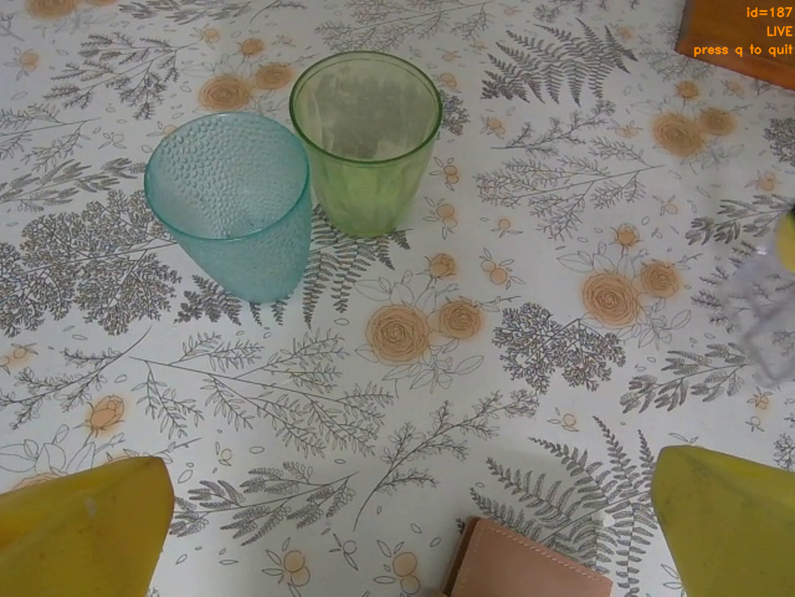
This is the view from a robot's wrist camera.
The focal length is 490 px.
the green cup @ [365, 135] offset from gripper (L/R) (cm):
2.6 to the left
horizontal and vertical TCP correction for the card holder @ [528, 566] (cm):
6.1 to the right and 15.4 down
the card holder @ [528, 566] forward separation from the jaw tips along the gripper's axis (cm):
8.9
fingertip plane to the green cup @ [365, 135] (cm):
26.3
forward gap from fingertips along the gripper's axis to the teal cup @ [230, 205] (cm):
22.1
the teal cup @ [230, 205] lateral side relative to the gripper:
left
